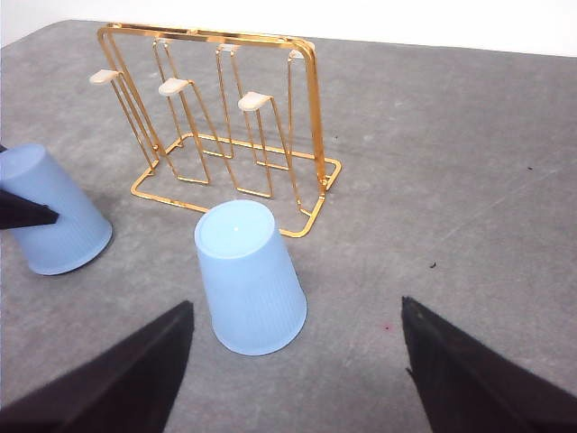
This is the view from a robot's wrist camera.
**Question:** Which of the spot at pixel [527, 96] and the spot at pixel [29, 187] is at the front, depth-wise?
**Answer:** the spot at pixel [29, 187]

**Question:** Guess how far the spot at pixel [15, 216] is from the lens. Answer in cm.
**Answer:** approx. 34 centimeters

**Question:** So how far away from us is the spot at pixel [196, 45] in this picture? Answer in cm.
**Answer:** approx. 77 centimeters

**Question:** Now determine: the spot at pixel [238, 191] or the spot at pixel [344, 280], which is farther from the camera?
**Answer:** the spot at pixel [238, 191]

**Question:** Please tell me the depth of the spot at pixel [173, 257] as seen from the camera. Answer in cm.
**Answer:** approx. 41 centimeters

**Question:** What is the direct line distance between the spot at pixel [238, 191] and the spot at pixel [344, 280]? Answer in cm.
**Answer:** approx. 17 centimeters

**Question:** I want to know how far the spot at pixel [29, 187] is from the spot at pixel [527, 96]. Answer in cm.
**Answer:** approx. 58 centimeters

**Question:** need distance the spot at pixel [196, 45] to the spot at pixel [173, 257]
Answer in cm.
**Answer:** approx. 52 centimeters

